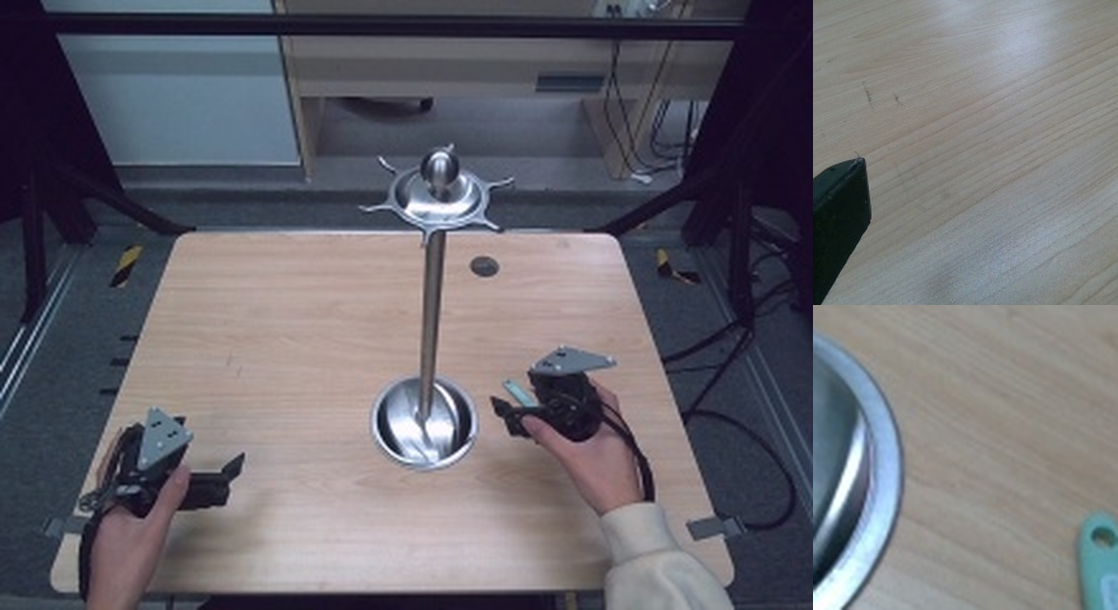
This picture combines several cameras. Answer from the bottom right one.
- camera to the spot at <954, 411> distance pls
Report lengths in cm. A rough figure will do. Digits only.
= 21
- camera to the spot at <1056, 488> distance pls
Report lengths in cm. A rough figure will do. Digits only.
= 20
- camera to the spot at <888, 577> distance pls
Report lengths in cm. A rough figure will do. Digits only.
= 18
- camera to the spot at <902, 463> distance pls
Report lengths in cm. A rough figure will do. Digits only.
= 20
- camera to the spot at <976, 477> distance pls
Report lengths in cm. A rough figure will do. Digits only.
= 20
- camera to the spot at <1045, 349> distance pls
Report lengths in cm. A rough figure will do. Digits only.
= 23
